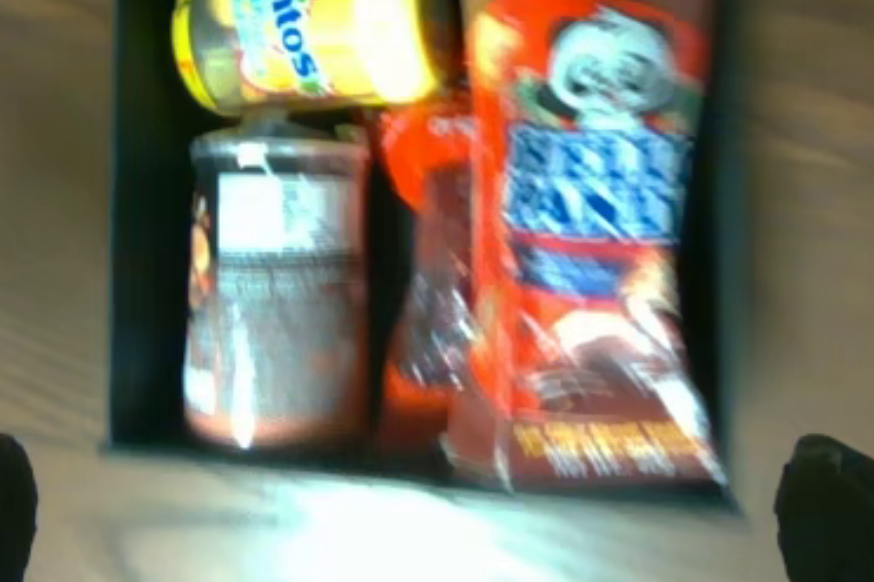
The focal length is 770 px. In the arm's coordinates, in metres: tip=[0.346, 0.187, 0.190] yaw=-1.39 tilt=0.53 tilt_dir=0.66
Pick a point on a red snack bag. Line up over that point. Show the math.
Red snack bag: at (580, 406)
Spot straight below the gripper: (514, 365)
Gap right in the picture ~ 0.018 m
Gap up in the picture ~ -0.009 m
Picture right, in the arm's axes = (cos(yaw), sin(yaw)) = (cos(-1.39), sin(-1.39)) = (0.180, -0.984)
Picture up, in the arm's axes = (-sin(yaw), cos(yaw)) = (0.984, 0.180)
Move = gap right * picture right + gap up * picture up = 0.018 * (0.180, -0.984) + (-0.009) * (0.984, 0.180) = (-0.006, -0.019) m
New position = tip + move = (0.346, 0.187) + (-0.006, -0.019) = (0.340, 0.168) m
Length of the move = sqrt((-0.006)**2 + (-0.019)**2) = 0.01992 m
Already lined up (within 0.02 m)? 0.01992 < 0.02, so yes
